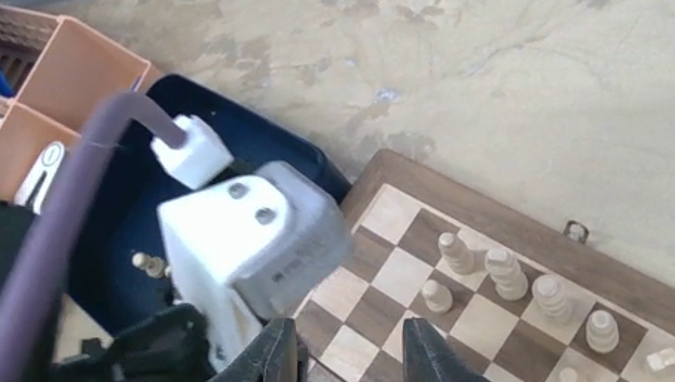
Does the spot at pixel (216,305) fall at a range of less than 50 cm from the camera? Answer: yes
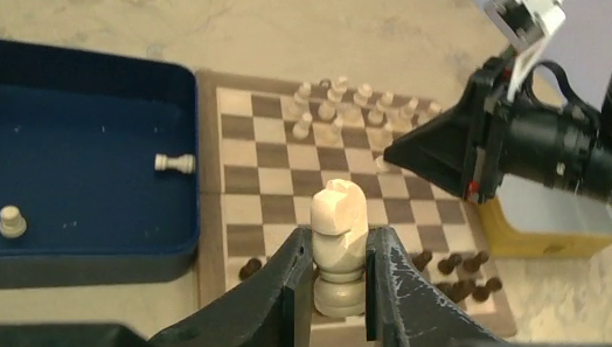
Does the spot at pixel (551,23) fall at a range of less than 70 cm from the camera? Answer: yes
